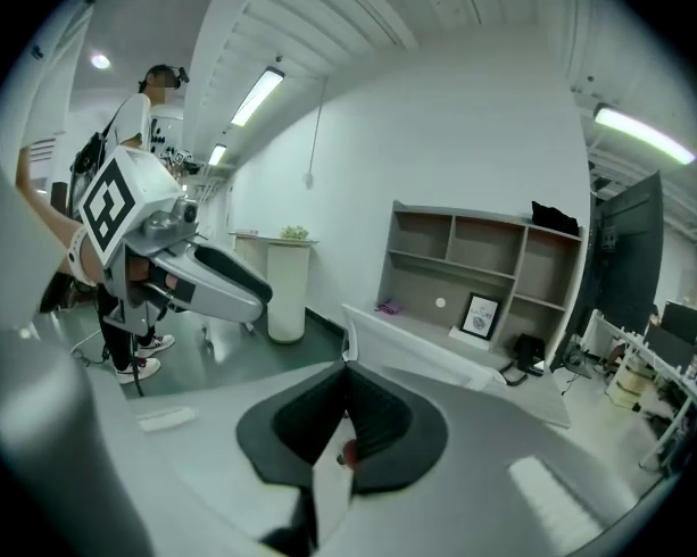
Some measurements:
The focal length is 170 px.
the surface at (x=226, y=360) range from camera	91 cm
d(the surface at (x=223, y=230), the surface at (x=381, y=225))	489 cm
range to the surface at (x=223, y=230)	409 cm
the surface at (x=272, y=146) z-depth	200 cm
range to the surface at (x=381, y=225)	107 cm
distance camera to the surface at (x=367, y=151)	106 cm
